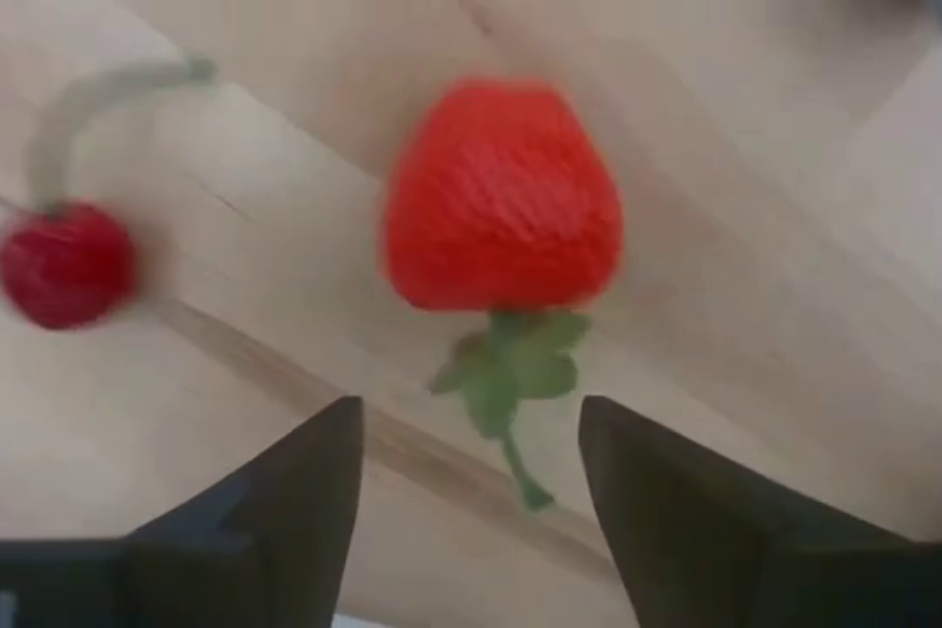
<question>At which pixel can you see a small red cherry, and how far away, in centimetres?</question>
<answer>(x=65, y=266), 10.8 cm</answer>
<question>Please give the horizontal and the vertical move that line up the jaws with the red strawberry at pixel (x=505, y=196).</question>
<answer>Right: 0.1 cm, up: 4.3 cm.</answer>
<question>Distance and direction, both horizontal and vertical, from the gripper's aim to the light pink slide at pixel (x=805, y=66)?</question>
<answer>Not in this picture.</answer>
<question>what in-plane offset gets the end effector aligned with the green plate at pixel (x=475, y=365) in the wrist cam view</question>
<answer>Not in this picture.</answer>
